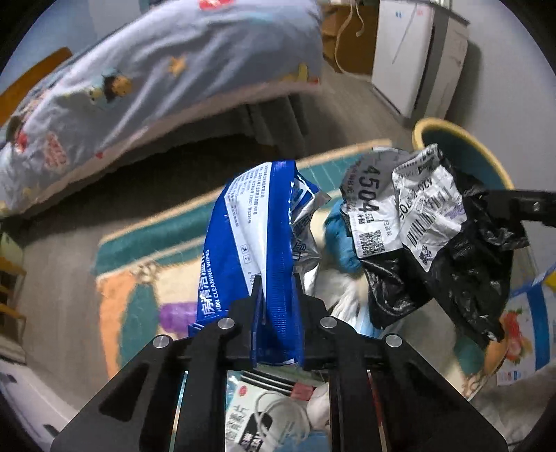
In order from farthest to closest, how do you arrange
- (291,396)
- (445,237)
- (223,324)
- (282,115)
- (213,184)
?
(213,184), (282,115), (291,396), (445,237), (223,324)

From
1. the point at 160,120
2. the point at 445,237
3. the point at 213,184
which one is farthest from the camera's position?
the point at 213,184

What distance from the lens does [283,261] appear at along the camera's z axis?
0.386 ft

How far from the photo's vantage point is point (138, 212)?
0.579 m

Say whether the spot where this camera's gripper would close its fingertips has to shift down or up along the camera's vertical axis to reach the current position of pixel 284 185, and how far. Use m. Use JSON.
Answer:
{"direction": "up", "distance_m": 0.064}

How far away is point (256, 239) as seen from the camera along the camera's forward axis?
0.411ft

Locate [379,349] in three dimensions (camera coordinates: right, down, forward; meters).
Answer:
(0.038, 0.045, 0.065)

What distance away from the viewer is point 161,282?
22.2cm

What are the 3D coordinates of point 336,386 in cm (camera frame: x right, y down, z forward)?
(1.8, 4.8, 5.1)

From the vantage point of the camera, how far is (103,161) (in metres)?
0.413

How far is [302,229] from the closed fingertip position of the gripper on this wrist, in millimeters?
41

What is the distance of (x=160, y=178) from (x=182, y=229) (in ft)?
1.707

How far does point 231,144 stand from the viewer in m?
0.696

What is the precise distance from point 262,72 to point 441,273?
374 millimetres

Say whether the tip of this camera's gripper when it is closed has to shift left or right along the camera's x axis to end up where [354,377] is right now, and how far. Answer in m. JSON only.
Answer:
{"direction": "right", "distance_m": 0.024}

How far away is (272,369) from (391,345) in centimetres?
12.6

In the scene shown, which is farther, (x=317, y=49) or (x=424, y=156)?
(x=317, y=49)

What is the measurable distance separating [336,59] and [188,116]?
1.142 metres

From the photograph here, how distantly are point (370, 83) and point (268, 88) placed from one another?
3.503 feet

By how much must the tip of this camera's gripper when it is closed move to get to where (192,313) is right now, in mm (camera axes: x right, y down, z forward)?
(-79, 43, 46)

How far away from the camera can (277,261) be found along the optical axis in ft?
0.385

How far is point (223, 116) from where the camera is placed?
420 mm

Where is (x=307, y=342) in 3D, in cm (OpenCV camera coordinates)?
(1.1, 4.3, 7.4)

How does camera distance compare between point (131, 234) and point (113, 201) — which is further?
point (113, 201)

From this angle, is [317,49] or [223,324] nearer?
[223,324]

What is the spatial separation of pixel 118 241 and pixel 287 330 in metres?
0.278

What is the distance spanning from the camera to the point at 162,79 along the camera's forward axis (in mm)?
303
